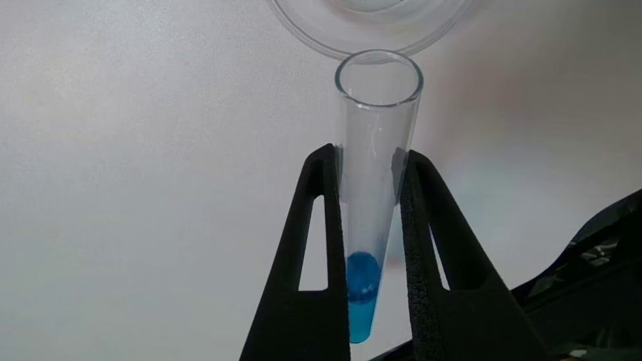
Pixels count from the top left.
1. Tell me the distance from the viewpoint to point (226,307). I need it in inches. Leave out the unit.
12
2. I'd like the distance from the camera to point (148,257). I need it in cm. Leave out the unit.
28
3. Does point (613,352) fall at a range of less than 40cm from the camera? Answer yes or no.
Yes
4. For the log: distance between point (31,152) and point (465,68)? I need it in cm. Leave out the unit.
25
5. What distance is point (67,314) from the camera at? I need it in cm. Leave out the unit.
31
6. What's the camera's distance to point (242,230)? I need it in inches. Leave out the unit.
10
